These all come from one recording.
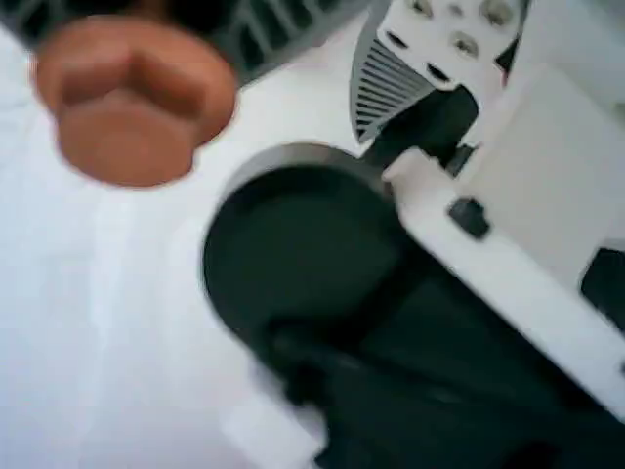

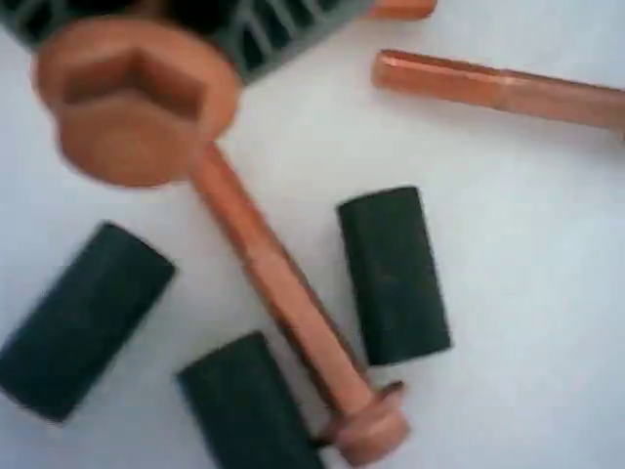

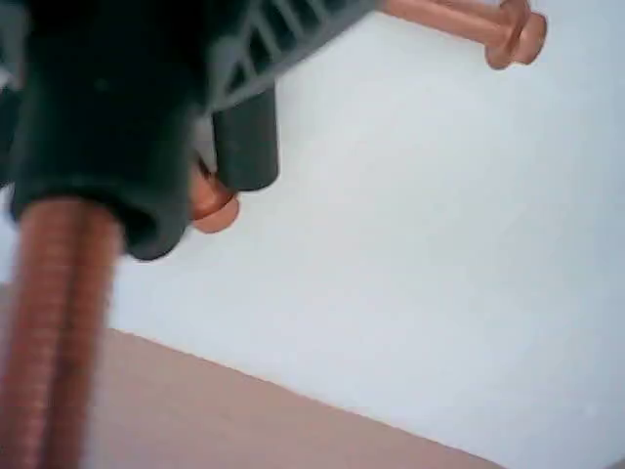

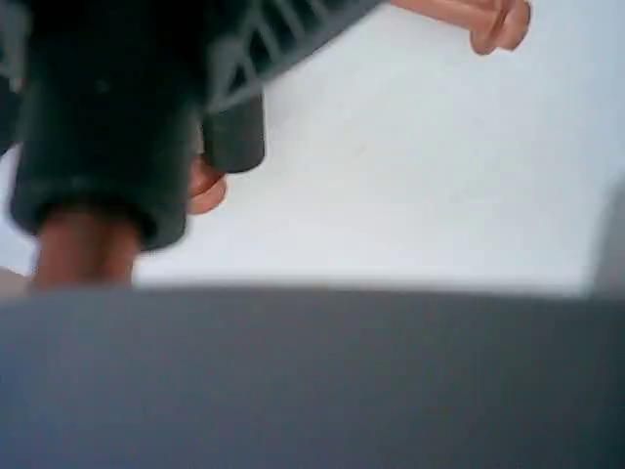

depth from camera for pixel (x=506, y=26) Somewhere near 10.6 cm.
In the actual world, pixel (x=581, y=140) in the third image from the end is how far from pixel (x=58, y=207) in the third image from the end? I get 26.1 cm.
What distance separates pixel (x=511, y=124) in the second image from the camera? Maybe 20.8 cm.
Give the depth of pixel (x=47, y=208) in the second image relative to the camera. Pixel (x=47, y=208) in the second image sits about 23.3 cm away.
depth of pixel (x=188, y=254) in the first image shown I'd estimate 27.3 cm.
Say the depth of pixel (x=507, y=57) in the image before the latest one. I'd estimate 10.5 cm.
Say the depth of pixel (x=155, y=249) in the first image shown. Approximately 27.4 cm.
